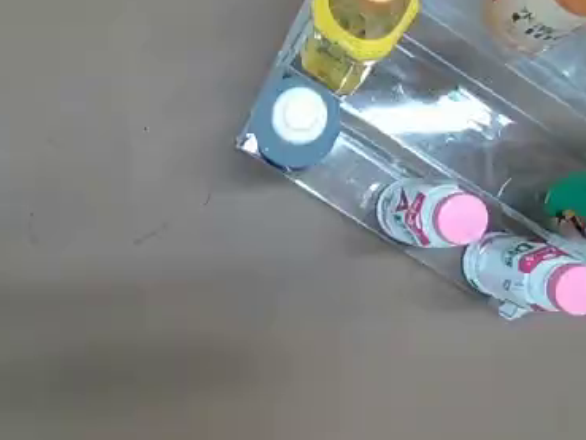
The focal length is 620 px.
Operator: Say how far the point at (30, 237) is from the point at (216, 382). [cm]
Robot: 25.7
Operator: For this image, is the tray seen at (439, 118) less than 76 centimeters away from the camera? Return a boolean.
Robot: true
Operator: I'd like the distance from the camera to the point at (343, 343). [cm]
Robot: 67.6
